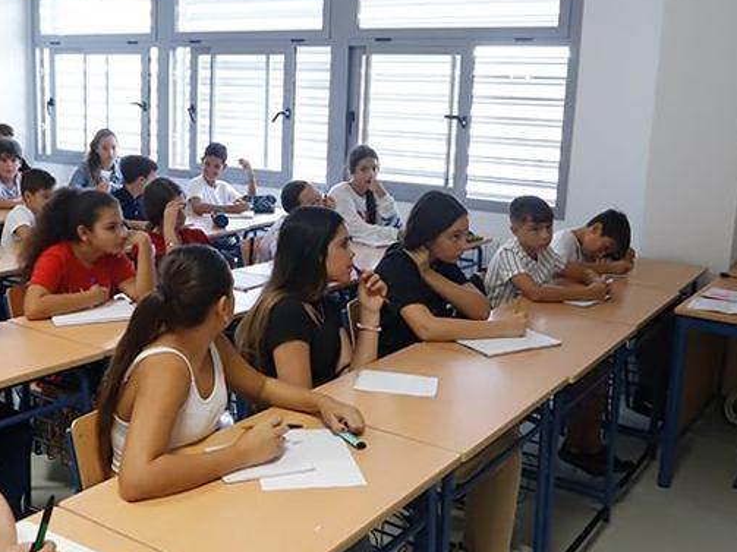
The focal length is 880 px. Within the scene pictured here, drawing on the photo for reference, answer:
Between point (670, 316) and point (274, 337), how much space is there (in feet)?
7.41

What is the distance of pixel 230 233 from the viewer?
543 cm

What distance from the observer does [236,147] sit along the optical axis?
7250mm

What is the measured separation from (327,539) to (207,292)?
1.95 ft

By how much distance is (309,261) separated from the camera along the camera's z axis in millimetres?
2387

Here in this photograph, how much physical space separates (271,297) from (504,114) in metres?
3.90

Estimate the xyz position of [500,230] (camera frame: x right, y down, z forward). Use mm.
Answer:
(889, -310, 6049)

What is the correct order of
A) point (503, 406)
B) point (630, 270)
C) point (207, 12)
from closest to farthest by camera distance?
point (503, 406) < point (630, 270) < point (207, 12)

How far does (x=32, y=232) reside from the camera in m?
3.36

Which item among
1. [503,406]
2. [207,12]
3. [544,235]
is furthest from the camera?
[207,12]

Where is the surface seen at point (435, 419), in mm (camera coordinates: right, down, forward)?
(168, 367, 2266)

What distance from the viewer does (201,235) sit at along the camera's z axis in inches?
193

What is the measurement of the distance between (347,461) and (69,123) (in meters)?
7.22

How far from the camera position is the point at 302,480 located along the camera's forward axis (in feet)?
5.99

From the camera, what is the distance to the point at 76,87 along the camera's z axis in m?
8.16

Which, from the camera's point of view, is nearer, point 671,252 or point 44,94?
point 671,252

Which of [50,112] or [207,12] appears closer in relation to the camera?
[207,12]

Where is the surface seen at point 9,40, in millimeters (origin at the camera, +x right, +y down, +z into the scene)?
(-3442, -2255, 8215)

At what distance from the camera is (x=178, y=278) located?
190cm

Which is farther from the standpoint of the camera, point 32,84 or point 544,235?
point 32,84

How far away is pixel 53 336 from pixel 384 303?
1.14 m

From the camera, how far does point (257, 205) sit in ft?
21.0

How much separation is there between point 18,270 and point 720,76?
11.3 feet
